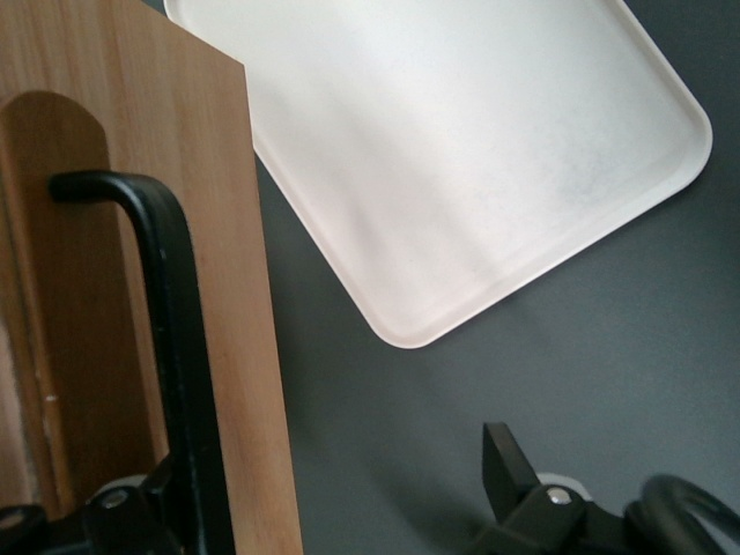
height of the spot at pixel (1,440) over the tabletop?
27.9 centimeters.
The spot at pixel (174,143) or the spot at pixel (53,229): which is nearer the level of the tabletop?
The spot at pixel (174,143).
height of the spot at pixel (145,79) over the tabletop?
21.5 centimeters.
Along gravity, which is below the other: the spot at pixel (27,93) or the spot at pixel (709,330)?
The spot at pixel (709,330).
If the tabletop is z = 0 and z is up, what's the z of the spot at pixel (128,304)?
24.1 centimeters.
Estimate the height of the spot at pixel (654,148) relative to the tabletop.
0.0 centimeters.
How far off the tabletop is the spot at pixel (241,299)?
17.8 centimeters.
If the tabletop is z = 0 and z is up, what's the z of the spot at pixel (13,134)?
26.6 centimeters.
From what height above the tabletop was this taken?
34.9 centimeters.
